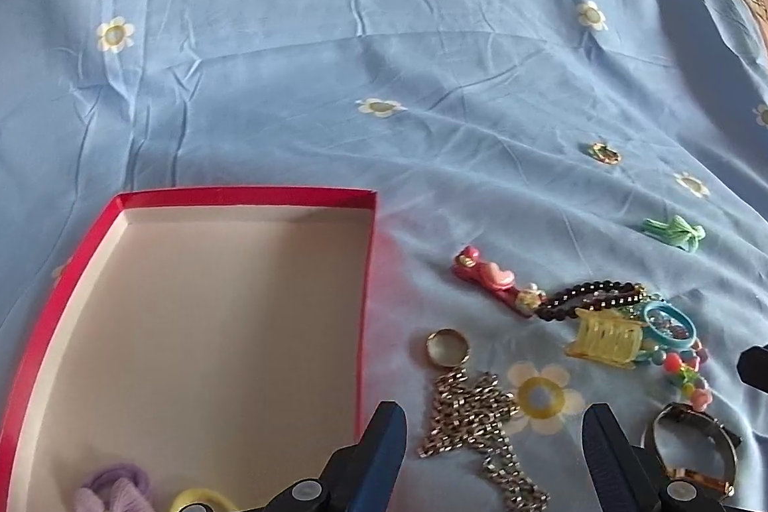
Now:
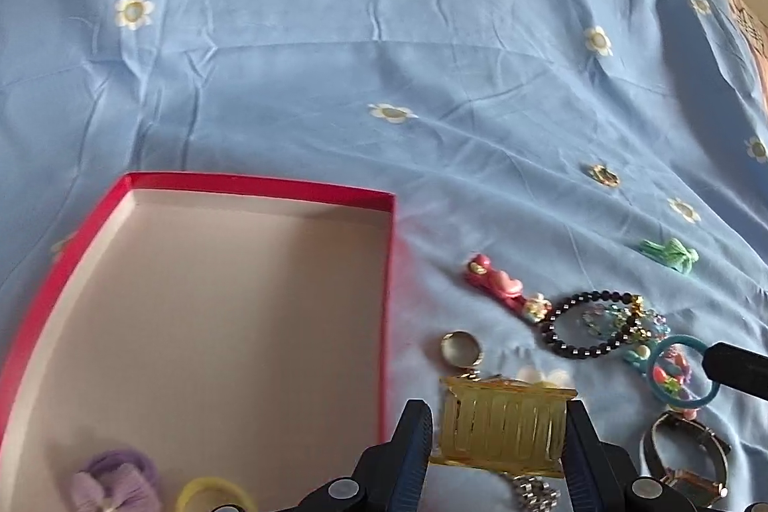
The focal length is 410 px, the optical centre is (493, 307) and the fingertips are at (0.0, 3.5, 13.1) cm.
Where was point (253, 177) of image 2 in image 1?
[238, 187]
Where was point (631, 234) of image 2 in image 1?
[632, 213]
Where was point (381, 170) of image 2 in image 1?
[367, 167]
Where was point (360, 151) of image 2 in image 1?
[347, 149]
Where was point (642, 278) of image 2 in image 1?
[644, 259]
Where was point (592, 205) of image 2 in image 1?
[591, 186]
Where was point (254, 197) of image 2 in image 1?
[240, 207]
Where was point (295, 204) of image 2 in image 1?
[280, 210]
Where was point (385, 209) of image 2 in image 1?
[368, 208]
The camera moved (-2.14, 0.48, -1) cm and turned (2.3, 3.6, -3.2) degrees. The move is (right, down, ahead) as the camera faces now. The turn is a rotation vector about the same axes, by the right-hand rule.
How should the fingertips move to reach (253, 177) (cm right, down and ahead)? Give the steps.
Match in image 1: (238, 187)
Lens distortion: too large to triangulate
Depth by eye ≈ 22.6 cm
Right of the camera ≈ -15.8 cm
Down from the camera ≈ -8.6 cm
From the fingertips = (right, down, depth) - fingertips = (-15.8, -8.6, 22.6) - (0.0, 3.5, 13.1) = (-15.8, -12.1, 9.5) cm
Would the fingertips close on that exact spot? no
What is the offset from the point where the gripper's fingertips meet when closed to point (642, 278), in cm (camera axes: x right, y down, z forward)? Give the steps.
Match in image 1: (644, 259)
Lens distortion: small
Corrected for the turn = (644, 259) rotated by (-2.3, -3.6, 3.2) degrees = (617, 284)
Disparity in x = 617 - 642 = -25 px
Pixels from centre = 617 - 493 = 124 px
Depth = (focal length · move right - pixels from centre · move ahead) / disparity = (410 · (-2.14) - 124 · (-1)) / (-25) = (-877.4 - (-124)) / (-25) = -753.4 / (-25) = 30.1 cm
Right of the camera ≈ 11.4 cm
Down from the camera ≈ -2.3 cm
From the fingertips = (right, down, depth) - fingertips = (11.4, -2.3, 30.1) - (0.0, 3.5, 13.1) = (11.4, -5.8, 17.0) cm
Would the fingertips close on that exact spot? no
